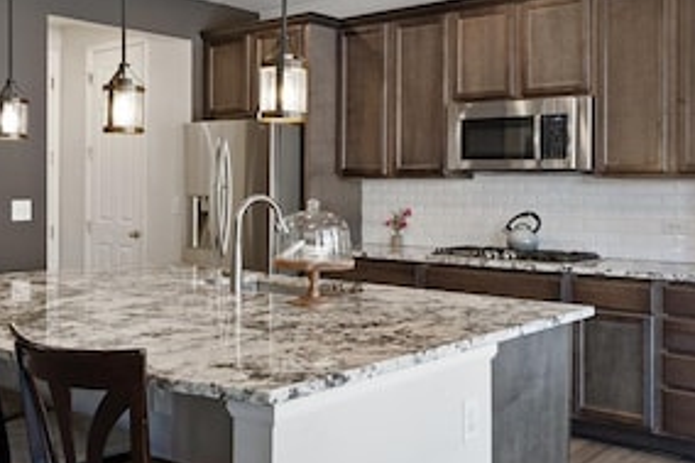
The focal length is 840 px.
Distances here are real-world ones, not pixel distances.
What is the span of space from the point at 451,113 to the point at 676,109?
134 cm

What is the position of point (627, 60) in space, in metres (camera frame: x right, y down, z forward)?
(1.49, -0.92, 4.51)

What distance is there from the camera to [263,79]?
8.55 feet

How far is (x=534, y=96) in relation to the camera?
4866 millimetres

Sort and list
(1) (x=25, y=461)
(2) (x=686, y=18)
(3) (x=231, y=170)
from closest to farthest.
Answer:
(1) (x=25, y=461) < (2) (x=686, y=18) < (3) (x=231, y=170)

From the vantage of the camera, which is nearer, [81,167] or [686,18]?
[686,18]

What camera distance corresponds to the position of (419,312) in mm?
2651

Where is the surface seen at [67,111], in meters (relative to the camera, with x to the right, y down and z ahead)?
(-2.33, -1.00, 6.80)

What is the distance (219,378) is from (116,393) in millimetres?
211

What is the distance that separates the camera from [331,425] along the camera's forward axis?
1897 millimetres

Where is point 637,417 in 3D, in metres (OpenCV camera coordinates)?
(1.42, 0.91, 4.25)

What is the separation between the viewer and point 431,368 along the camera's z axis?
2.23 meters

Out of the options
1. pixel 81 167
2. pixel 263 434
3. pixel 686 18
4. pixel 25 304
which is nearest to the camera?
pixel 263 434

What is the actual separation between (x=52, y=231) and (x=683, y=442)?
4.73 metres

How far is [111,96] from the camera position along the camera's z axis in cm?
309

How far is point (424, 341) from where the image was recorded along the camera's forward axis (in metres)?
2.15

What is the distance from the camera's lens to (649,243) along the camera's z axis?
4787 mm

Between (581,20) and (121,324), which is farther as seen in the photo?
(581,20)

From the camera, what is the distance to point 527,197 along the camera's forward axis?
5254 mm

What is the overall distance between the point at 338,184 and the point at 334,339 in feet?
12.2

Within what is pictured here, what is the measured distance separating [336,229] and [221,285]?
2.53ft

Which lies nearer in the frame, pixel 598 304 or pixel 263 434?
pixel 263 434

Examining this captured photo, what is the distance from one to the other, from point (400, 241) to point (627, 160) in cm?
177
